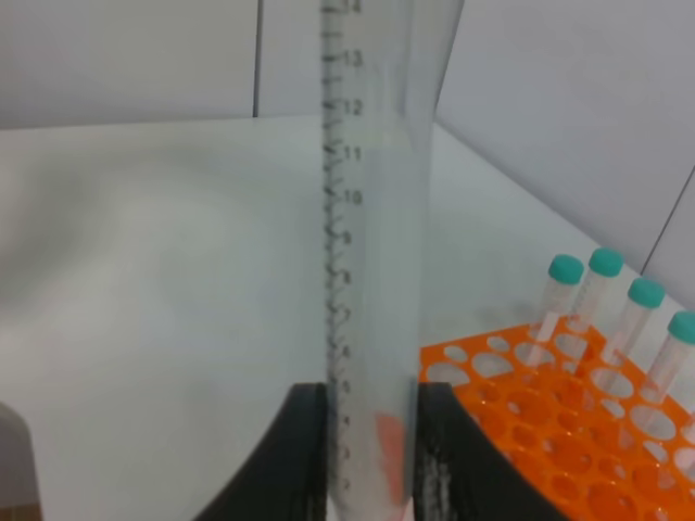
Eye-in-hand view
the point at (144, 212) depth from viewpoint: 24.6 inches
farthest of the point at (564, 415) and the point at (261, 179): The point at (261, 179)
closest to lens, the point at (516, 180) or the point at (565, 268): The point at (565, 268)
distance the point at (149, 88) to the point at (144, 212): 9.0 inches
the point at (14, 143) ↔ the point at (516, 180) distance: 23.1 inches
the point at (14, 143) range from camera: 27.1 inches
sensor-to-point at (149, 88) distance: 30.9 inches
